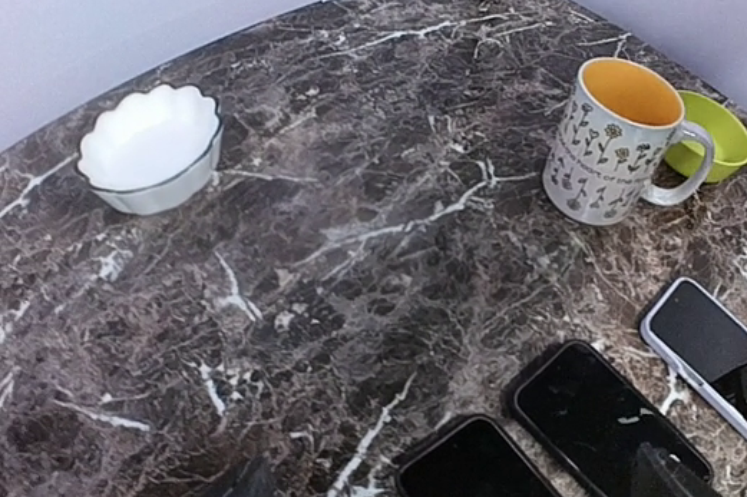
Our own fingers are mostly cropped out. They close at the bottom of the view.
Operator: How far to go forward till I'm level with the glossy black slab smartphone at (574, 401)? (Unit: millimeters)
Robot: 167 mm along the approach axis.
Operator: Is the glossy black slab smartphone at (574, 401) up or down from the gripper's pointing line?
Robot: It's down in the gripper's frame.
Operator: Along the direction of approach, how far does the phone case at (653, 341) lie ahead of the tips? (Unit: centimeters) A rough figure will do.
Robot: Roughly 21 cm.
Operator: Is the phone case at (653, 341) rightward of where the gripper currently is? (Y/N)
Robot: Y
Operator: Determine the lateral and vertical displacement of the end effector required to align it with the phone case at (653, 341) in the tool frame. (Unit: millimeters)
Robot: The gripper should go 154 mm right and 131 mm down.
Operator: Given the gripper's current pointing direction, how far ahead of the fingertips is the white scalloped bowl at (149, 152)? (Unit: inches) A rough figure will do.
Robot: Estimated 13 in.
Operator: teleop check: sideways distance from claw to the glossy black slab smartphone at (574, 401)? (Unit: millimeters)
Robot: I'd say 83 mm right.
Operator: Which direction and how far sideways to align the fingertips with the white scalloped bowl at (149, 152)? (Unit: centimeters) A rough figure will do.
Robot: It comes to 27 cm left.
